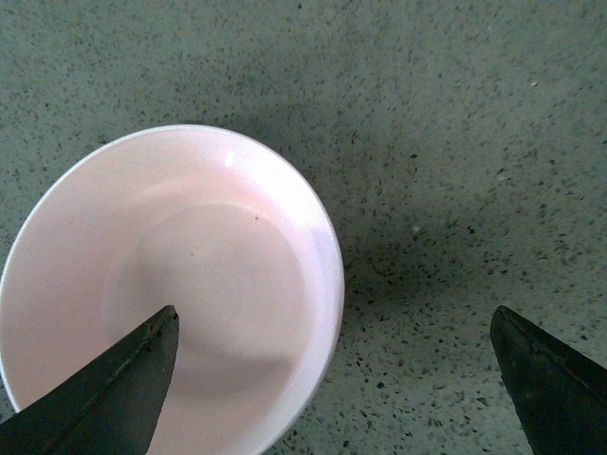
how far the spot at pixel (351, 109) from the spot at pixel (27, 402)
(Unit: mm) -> My estimate is 162 mm.
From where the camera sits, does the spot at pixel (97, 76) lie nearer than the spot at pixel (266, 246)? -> No
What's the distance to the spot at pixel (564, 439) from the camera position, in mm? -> That's 75 mm.
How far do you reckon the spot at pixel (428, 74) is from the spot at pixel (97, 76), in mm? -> Best guess: 162 mm.
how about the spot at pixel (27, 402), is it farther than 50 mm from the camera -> Yes
